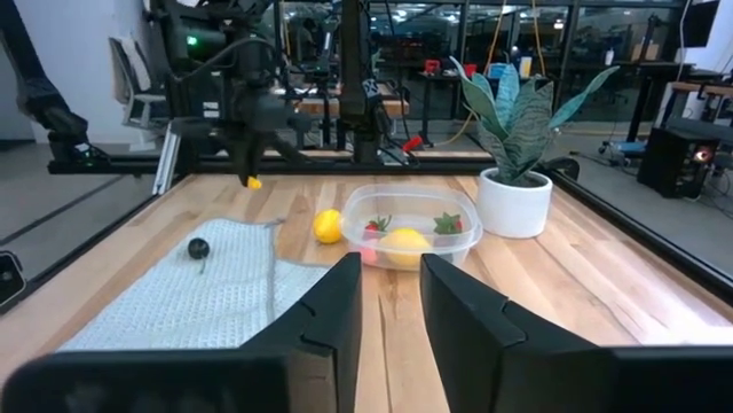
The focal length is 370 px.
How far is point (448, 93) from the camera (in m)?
4.324
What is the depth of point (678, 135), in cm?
280.3
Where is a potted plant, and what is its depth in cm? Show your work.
Pixel: (518, 119)
Opposite edges: (525, 236), (534, 77)
Size in the image = √((534 − 525)² + (236 − 77)²) = 159 px
Physical size ≈ 20.5 cm
Distance = focal length × physical size / size in the image = 370 × 20.5 / 159 = 47.7 cm
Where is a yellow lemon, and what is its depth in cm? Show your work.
Pixel: (326, 223)
Opposite edges: (326, 210), (326, 243)
Size in the image = 243 − 210 = 33 px
Physical size ≈ 4.2 cm
Distance = focal length × physical size / size in the image = 370 × 4.2 / 33 = 47.1 cm
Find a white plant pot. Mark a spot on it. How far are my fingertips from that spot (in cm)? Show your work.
Where the fingertips would meet: at (401, 269), depth ≈ 10.9 cm
White plant pot: at (512, 207), depth ≈ 49.3 cm
Forward = object depth − fingertip depth = 49.3 − 10.9 = 38.4 cm
Right of the fingertips ≈ 18.5 cm
Down from the fingertips ≈ -1.6 cm
Straight-line distance = √(forward² + right² + down²) = √(38.4² + 18.5² + (-1.6)²) = 42.7 cm
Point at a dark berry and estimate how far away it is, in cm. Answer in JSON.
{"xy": [199, 250], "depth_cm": 43.1}
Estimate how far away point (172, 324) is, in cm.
32.9
